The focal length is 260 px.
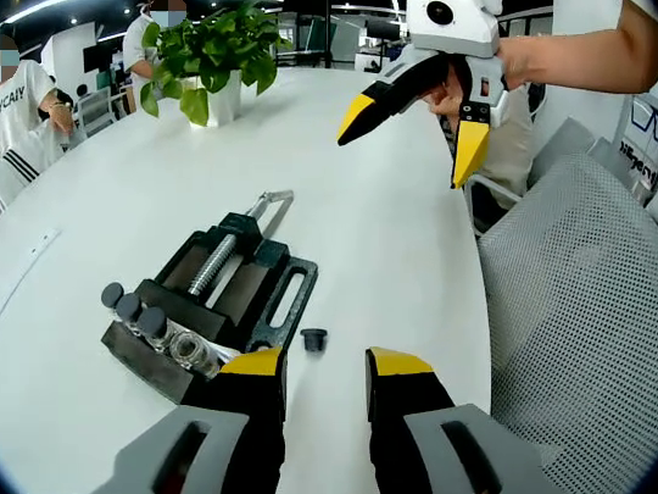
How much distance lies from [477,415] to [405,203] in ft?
0.929

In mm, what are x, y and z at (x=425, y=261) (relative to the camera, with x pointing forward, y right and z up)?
(245, 96, -15)

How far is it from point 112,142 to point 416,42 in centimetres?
81.0

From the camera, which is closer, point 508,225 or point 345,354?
point 345,354

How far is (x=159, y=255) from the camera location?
0.231 meters

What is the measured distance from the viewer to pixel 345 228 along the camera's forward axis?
27.4 cm

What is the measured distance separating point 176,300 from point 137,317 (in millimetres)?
32

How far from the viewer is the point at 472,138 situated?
0.138 m

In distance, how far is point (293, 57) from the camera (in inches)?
54.48

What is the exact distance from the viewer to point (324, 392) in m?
0.155

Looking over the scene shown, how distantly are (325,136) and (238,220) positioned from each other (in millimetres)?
325

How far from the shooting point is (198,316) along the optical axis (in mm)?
139

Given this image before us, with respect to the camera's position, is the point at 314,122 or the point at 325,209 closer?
the point at 325,209

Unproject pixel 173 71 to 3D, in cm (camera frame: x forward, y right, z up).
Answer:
(37.2, -32.1, 36.4)

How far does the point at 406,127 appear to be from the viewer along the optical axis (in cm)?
53.8

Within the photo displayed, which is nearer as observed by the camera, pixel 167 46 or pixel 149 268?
pixel 149 268

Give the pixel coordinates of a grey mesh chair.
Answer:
[604,310]

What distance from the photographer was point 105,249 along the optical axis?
0.230 meters
